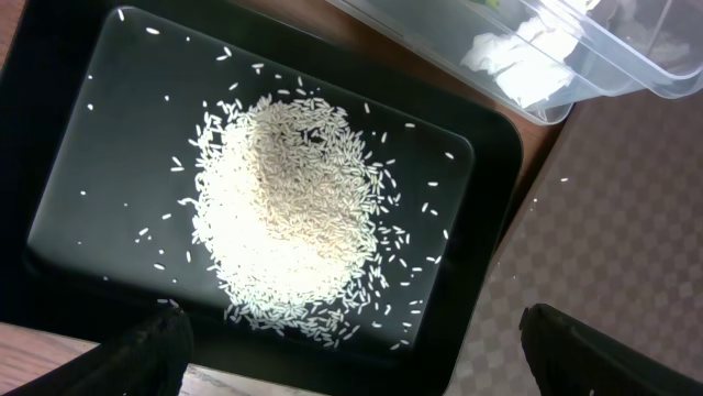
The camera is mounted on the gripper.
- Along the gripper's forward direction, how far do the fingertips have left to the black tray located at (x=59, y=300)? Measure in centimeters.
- 8.3 centimetres
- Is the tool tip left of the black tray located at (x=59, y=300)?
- No
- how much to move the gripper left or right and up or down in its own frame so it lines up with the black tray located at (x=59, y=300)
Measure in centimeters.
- Left 16.6 centimetres, down 6.7 centimetres
